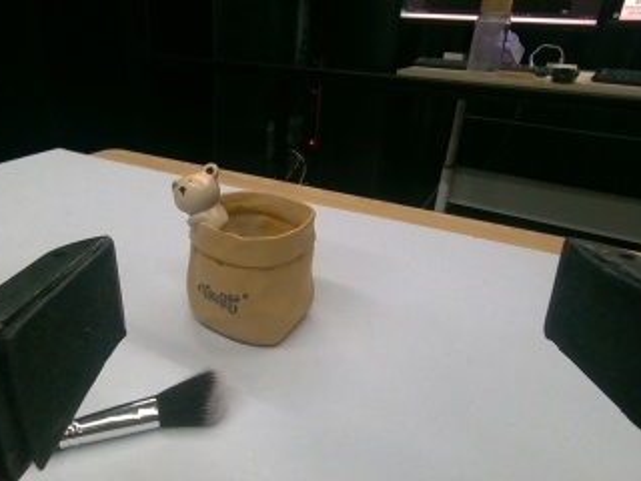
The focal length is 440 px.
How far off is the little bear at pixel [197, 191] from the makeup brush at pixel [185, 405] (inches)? They're about 4.5 inches apart.
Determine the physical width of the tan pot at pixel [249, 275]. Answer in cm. About 7.6 centimetres across.
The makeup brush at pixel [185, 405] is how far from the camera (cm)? About 21.5 centimetres.
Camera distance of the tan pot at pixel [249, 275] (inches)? Looks like 9.8 inches.
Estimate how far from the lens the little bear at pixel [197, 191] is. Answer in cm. The camera is 24.8 centimetres from the little bear at pixel [197, 191].
